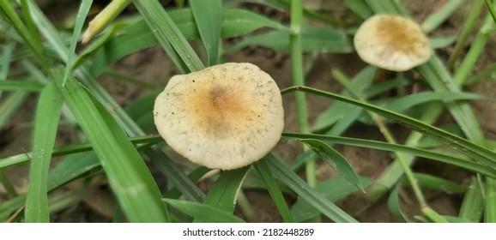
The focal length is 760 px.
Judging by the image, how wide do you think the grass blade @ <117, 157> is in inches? 0.4
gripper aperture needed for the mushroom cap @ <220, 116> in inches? 1.4
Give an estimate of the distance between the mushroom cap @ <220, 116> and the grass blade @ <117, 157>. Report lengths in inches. 1.2
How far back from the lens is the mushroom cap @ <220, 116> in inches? 8.0
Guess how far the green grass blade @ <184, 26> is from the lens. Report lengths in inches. 9.3
